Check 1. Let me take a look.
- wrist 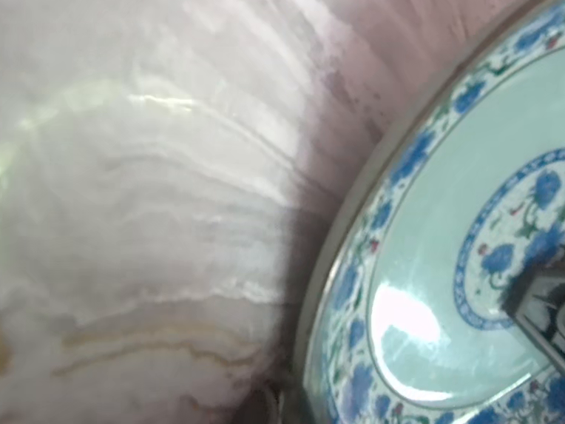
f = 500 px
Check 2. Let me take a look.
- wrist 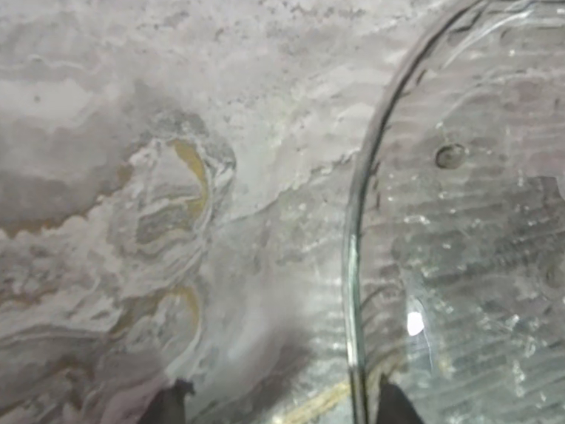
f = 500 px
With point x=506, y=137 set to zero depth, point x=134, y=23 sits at -36 mm.
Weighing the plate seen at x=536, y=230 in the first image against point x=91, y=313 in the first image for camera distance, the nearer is point x=91, y=313 in the first image.
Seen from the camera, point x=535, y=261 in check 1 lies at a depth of 145 mm.
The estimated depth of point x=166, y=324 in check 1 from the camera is 74 mm.
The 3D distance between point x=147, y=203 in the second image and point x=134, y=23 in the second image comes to 33 mm.
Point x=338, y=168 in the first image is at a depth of 98 mm.
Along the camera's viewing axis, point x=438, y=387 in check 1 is 148 mm out.
